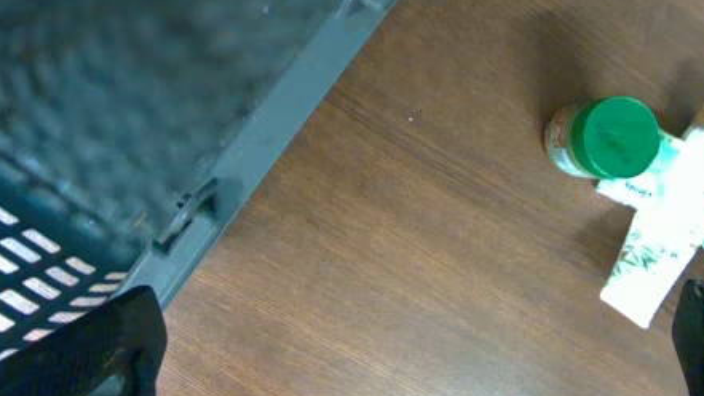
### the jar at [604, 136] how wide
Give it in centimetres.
Approx. 6.0 cm.

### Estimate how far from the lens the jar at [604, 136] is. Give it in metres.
Approx. 0.405 m.

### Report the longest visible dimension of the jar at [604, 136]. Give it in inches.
Approx. 3.8 in.

